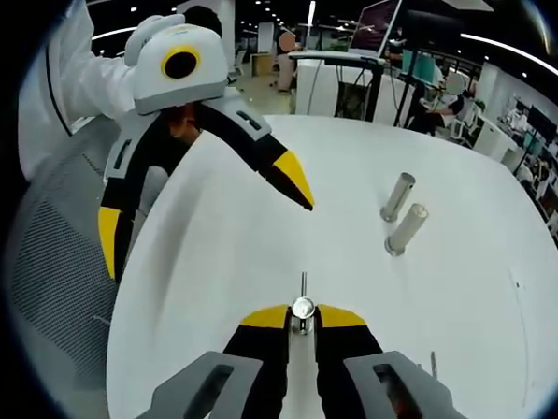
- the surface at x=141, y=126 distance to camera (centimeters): 11.9
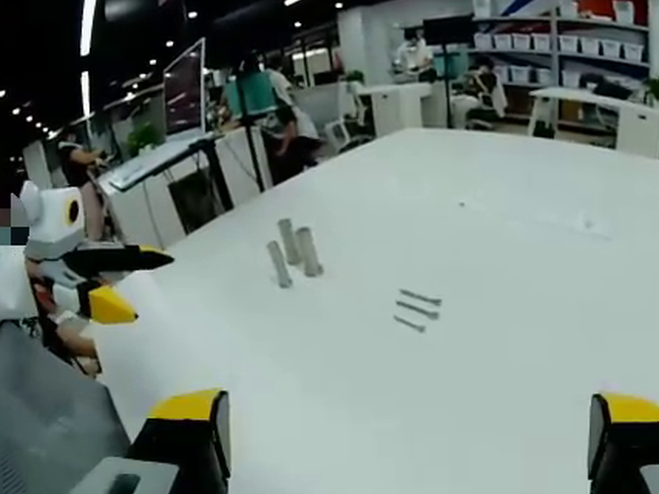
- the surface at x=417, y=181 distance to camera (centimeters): 66.5
